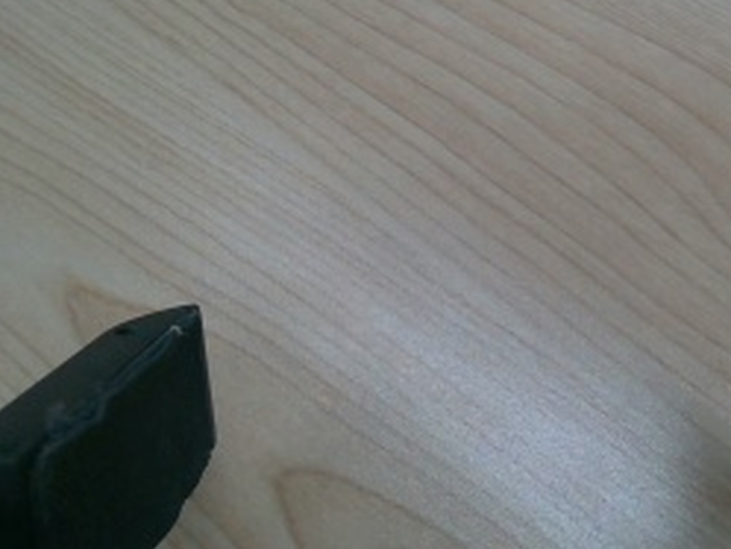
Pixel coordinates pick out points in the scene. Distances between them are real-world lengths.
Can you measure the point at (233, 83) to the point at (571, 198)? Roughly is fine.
83 mm
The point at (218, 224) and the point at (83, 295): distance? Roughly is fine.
~29 mm
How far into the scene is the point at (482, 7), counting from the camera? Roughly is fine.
163 mm from the camera.
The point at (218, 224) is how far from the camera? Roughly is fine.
It's about 138 mm away.
